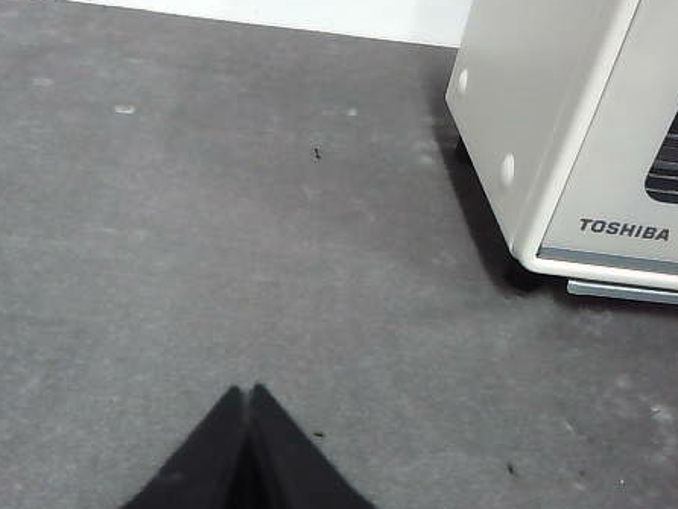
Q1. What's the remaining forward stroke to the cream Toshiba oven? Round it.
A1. Approx. 19 centimetres.

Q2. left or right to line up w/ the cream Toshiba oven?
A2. Right.

